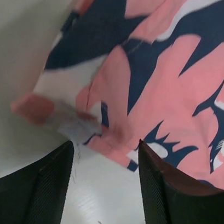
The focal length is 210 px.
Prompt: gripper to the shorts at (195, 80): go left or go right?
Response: Right for the shorts at (195, 80).

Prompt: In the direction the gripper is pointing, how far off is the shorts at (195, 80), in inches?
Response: Close to 2.2 in.

